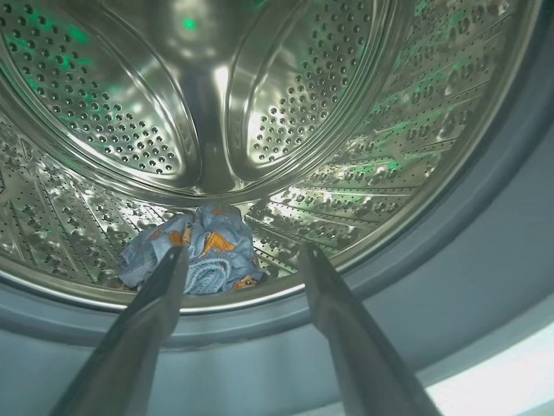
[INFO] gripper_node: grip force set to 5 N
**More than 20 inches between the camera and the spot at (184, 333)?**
no

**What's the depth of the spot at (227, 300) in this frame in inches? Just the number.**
8.7

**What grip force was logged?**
5 N

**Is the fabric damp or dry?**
I can't tell from the photo whether the fabric is damp or dry.

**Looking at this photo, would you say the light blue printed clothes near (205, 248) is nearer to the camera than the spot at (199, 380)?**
no

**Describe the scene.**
A crumpled light blue cloth item with orange patches lies at the bottom of a shiny, perforated metal drum. Two dark gripper fingers reach in from the lower edge of the view, and there are green reflections on the metal.

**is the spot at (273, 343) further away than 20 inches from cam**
no

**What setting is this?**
It's the inside of a metal washing machine drum, seen through its round opening.

